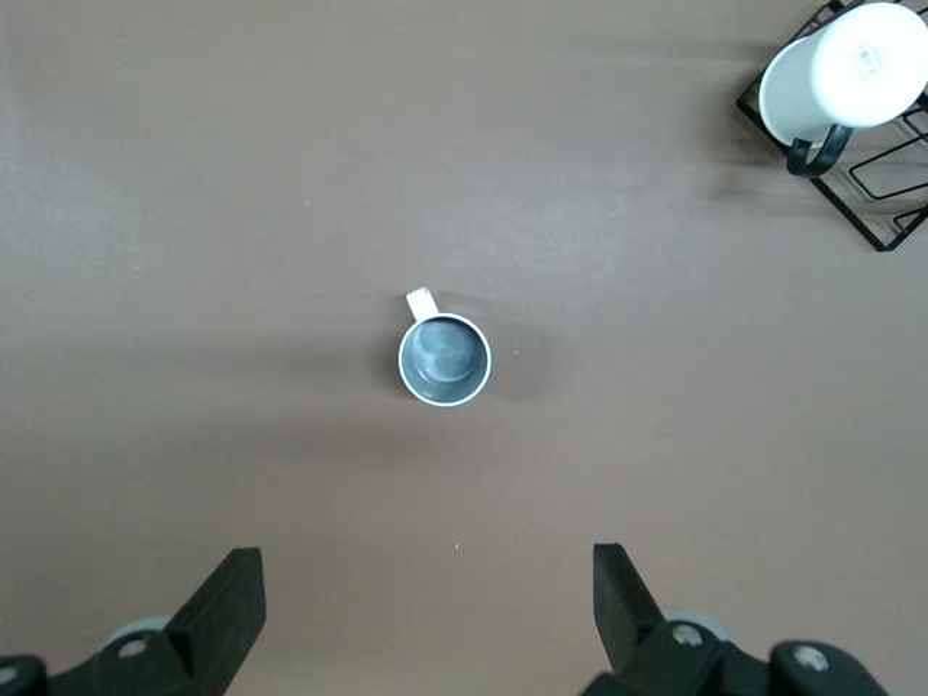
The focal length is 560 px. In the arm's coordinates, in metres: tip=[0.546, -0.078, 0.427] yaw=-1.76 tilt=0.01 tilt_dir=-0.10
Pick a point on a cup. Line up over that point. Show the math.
Cup: at (445, 361)
Spot straight below the gripper: (453, 365)
Error right in the picture ≈ -0.009 m
Error up in the picture ≈ 0.003 m
Picture right, in the arm's axes = (cos(yaw), sin(yaw)) = (cos(-1.76), sin(-1.76)) = (-0.188, -0.982)
Picture up, in the arm's axes = (-sin(yaw), cos(yaw)) = (0.982, -0.188)
Move = error right × picture right + error up × picture up = -0.009 × (-0.188, -0.982) + 0.003 × (0.982, -0.188) = (0.005, 0.008) m
New position = tip + move = (0.546, -0.078) + (0.005, 0.008) = (0.551, -0.070) m
Distance to move = √(0.005² + 0.008²) = 0.009 m
Lined up before moving (within 0.02 m)? 0.009 < 0.02, so yes
